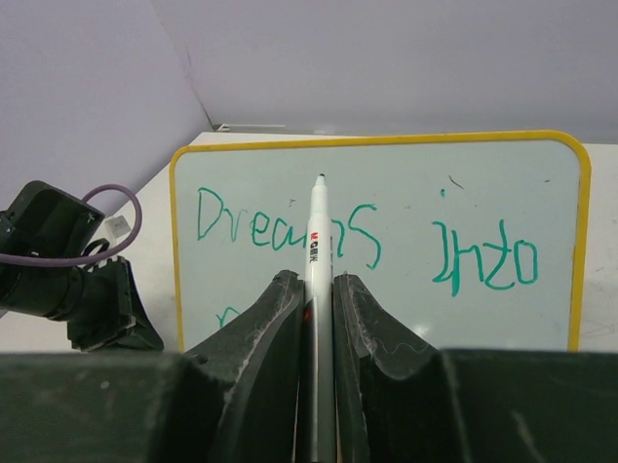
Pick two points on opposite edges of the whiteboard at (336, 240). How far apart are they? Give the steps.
Real span: about 34.3 cm
Edge pixels: (173, 240), (584, 240)
Span in pixels = 584 - 173 = 411 px
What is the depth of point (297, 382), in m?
0.103
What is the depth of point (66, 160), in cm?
74.2
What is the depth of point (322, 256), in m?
0.154
